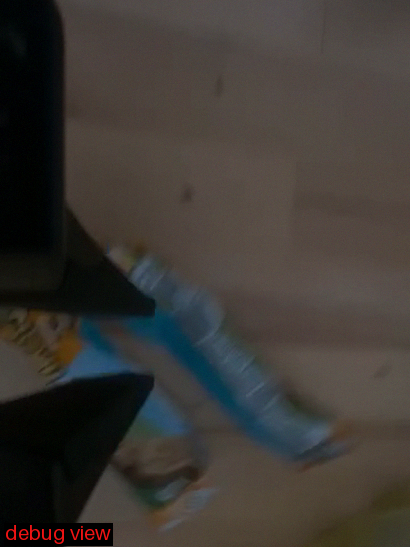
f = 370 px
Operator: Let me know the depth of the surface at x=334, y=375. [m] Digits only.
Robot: 0.195
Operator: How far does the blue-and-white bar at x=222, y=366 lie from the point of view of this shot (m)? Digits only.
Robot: 0.168
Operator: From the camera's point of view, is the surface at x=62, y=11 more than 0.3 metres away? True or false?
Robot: false
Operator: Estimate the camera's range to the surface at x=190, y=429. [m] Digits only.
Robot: 0.181
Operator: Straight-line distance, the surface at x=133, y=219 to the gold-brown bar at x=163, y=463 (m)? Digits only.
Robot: 0.122
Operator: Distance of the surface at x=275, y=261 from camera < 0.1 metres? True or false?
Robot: false
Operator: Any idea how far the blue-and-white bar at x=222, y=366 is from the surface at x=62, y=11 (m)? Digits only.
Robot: 0.169
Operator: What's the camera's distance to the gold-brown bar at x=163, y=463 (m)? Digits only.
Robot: 0.179
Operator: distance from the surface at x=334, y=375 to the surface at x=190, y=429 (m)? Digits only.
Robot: 0.082
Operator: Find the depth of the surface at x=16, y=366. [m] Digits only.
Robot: 0.166
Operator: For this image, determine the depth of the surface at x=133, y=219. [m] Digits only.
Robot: 0.175
